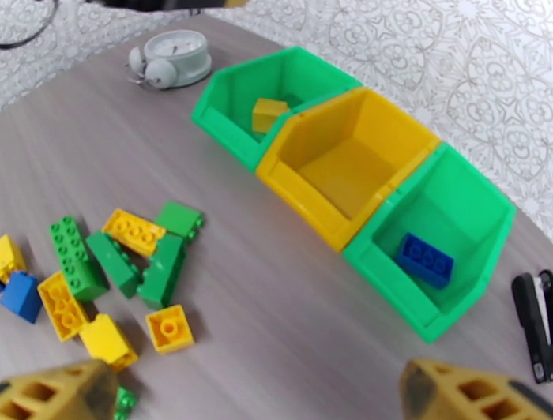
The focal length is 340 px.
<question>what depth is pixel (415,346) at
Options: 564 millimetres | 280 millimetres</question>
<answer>280 millimetres</answer>
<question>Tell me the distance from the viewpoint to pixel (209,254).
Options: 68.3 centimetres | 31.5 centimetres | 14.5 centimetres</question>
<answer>31.5 centimetres</answer>
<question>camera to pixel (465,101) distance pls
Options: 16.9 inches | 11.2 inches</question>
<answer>16.9 inches</answer>
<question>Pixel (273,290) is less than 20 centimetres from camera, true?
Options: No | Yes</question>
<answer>No</answer>
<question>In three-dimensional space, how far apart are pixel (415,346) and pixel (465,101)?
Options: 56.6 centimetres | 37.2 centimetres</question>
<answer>37.2 centimetres</answer>
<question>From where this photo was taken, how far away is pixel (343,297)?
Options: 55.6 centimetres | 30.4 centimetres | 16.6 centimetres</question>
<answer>30.4 centimetres</answer>
